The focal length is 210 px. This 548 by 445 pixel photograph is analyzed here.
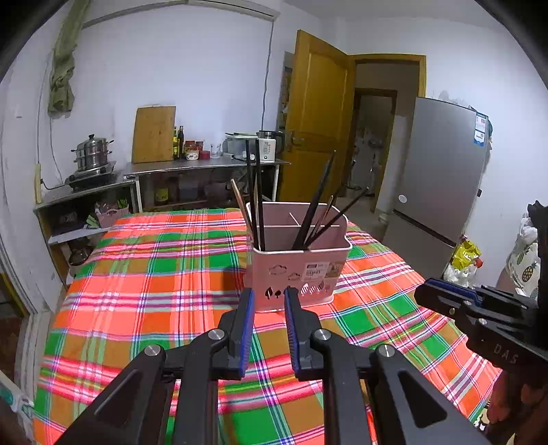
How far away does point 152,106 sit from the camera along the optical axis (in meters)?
1.153

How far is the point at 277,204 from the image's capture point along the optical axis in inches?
13.12

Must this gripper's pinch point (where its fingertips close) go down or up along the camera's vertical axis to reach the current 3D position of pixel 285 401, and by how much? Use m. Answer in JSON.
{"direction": "down", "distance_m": 0.150}

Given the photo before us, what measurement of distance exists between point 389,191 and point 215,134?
8.373 feet

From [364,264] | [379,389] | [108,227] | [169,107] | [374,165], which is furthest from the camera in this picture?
[374,165]

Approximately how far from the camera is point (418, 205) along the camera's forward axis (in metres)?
1.026

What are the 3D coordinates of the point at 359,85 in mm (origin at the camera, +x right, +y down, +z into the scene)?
(1458, -2555, 2560)

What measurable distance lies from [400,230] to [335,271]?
1.114 metres

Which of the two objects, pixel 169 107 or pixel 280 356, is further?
pixel 169 107

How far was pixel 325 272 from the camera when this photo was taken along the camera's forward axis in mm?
304

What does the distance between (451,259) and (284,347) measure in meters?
1.397

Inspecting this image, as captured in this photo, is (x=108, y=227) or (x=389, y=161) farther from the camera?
(x=389, y=161)

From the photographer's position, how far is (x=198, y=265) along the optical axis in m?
0.379

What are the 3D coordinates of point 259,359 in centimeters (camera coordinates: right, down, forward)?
(-1.6, 15.3, 23.6)

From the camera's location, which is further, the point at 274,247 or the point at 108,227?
the point at 108,227

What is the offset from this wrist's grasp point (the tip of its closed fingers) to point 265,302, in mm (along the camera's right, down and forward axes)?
(-9, 60, 178)

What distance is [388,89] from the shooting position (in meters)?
2.168

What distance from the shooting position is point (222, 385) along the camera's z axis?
0.652 ft

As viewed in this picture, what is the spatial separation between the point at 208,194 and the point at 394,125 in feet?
8.985

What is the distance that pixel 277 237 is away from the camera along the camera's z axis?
1.001 feet

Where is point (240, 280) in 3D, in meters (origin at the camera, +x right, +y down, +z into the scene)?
(-0.055, 0.073, 0.368)

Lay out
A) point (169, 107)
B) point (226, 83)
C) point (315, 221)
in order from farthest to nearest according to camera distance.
point (226, 83) > point (169, 107) > point (315, 221)

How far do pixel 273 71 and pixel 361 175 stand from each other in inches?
108.99

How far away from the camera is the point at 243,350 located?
0.072 metres

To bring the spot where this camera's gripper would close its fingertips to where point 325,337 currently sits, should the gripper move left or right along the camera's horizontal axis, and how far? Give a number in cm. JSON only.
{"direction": "right", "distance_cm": 2.2}

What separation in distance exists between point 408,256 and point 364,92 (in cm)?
295.6

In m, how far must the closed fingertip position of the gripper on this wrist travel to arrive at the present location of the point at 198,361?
0.076
